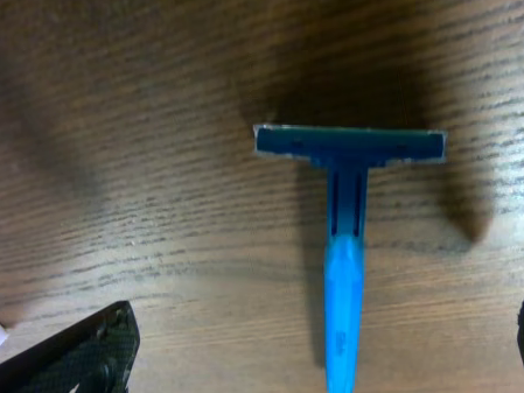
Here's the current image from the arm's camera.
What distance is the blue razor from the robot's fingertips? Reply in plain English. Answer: Distance from the fingertips to the blue razor: 44 millimetres.
